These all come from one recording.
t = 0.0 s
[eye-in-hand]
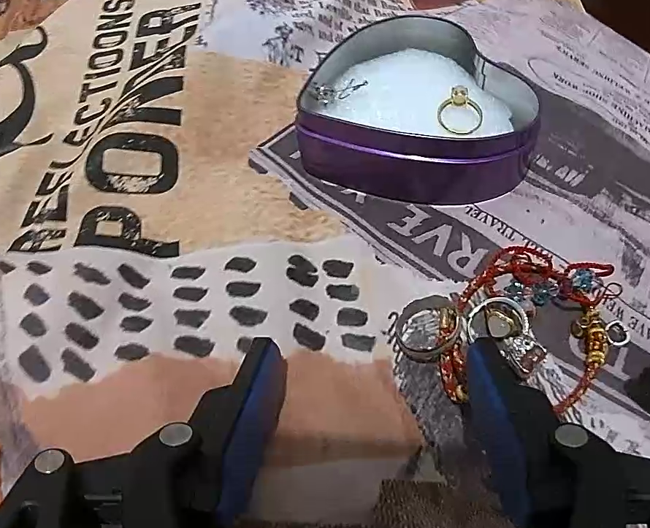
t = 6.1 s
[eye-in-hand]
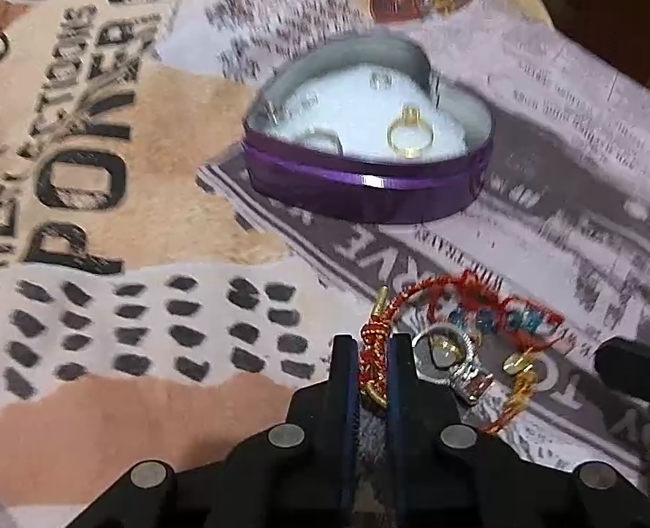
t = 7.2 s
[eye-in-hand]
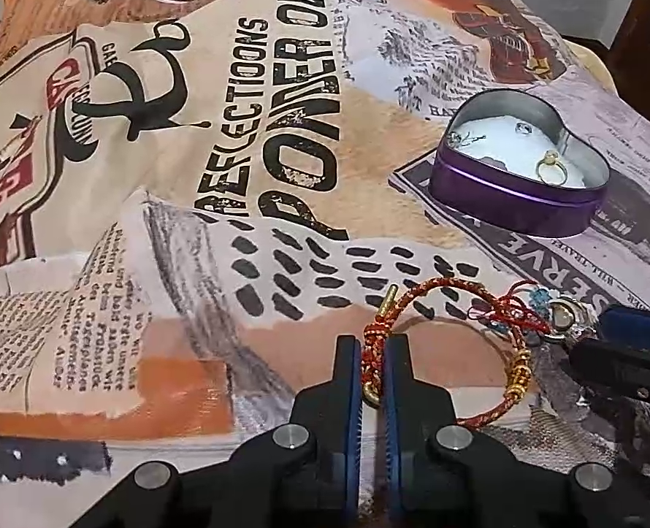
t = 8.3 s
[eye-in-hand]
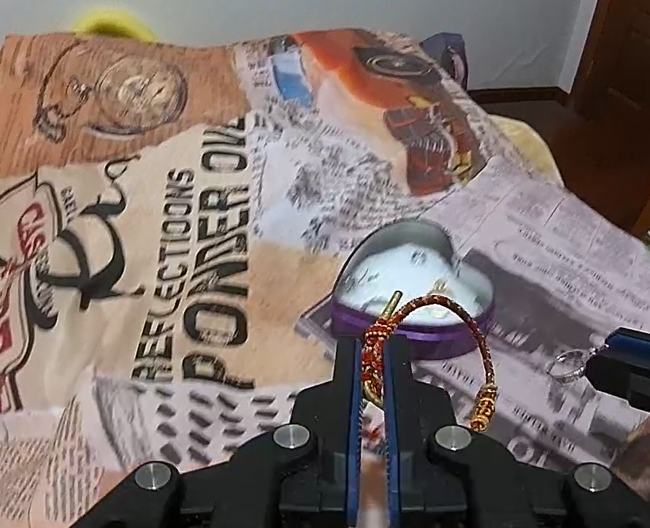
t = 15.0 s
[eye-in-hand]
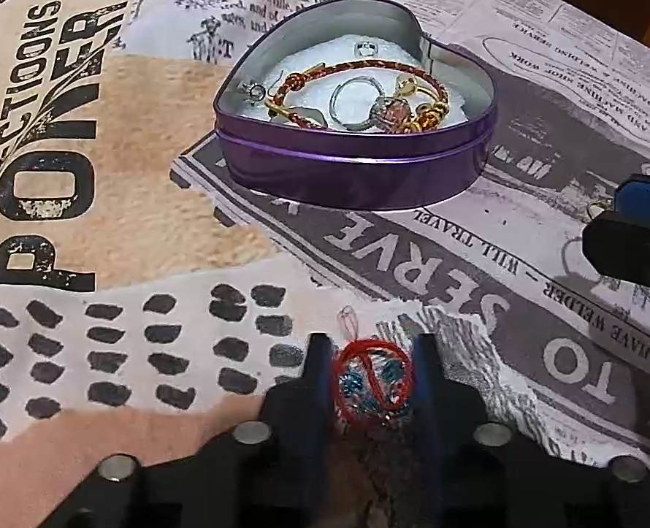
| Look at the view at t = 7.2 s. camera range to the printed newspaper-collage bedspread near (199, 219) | 16.2 centimetres |
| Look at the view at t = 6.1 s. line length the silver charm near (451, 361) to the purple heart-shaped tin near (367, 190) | 6.8 centimetres |
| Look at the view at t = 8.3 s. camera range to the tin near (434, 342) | 25.4 centimetres |
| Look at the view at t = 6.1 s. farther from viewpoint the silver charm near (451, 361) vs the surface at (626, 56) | the surface at (626, 56) |
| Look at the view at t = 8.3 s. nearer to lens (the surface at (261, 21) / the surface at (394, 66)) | the surface at (394, 66) |
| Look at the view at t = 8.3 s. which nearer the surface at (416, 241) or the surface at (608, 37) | the surface at (416, 241) |
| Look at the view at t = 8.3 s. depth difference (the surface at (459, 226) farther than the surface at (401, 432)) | 27.5 centimetres |
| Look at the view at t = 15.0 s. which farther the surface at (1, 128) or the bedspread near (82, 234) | the surface at (1, 128) |
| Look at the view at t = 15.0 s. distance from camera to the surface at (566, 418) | 11.1 centimetres |
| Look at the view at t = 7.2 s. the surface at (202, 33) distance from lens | 27.7 centimetres |
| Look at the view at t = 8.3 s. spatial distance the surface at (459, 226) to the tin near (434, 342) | 13.7 centimetres |
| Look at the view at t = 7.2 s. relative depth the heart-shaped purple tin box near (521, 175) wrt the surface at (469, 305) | 4.2 centimetres |
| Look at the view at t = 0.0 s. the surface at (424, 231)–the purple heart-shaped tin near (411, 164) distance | 2.6 centimetres |
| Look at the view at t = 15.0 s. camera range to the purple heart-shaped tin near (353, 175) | 14.4 centimetres |
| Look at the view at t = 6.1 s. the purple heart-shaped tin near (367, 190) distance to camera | 16.2 centimetres |
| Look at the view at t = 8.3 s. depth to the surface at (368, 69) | 67.5 centimetres |
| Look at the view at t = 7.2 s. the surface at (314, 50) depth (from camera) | 29.3 centimetres |
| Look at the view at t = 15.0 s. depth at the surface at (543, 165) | 16.2 centimetres |
